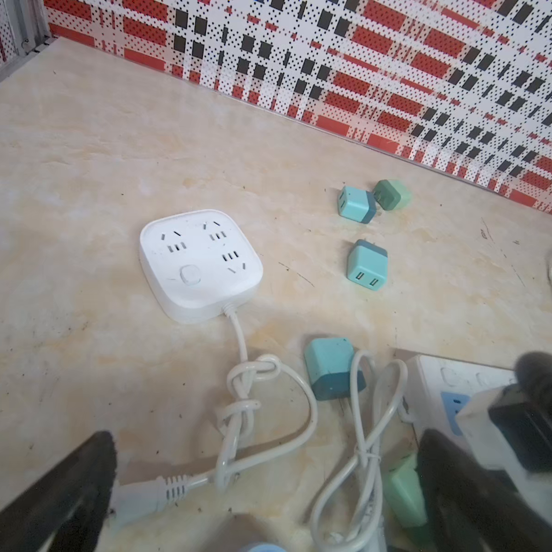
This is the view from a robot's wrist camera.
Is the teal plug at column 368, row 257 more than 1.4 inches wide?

yes

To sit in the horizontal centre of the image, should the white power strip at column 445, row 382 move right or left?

left

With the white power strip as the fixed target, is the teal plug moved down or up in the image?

down

